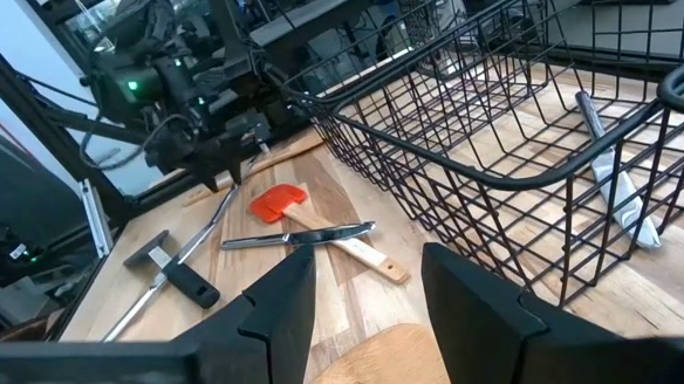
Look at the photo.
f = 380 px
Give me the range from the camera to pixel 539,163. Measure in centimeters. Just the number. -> 35.2
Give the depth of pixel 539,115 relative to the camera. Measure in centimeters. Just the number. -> 42.2
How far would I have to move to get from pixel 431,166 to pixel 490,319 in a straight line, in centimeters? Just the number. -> 38.0
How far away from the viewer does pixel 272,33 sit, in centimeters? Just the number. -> 111.3
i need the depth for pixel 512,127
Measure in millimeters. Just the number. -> 426
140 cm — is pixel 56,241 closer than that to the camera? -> Yes.
